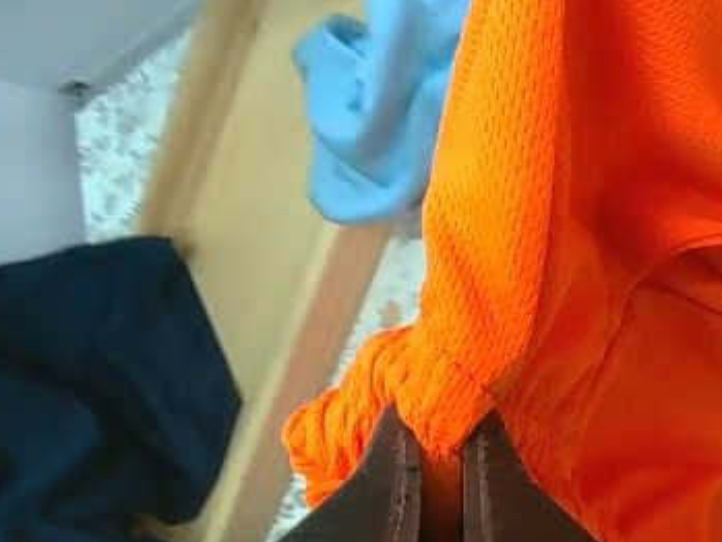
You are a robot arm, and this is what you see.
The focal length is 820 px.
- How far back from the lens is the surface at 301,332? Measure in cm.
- 57.8 centimetres
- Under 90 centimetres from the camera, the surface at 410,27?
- Yes
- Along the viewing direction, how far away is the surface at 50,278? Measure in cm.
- 75.4 centimetres
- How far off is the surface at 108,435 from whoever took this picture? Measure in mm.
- 706 millimetres
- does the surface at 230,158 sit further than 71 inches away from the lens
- No
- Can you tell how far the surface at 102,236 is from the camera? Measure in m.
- 0.874 metres
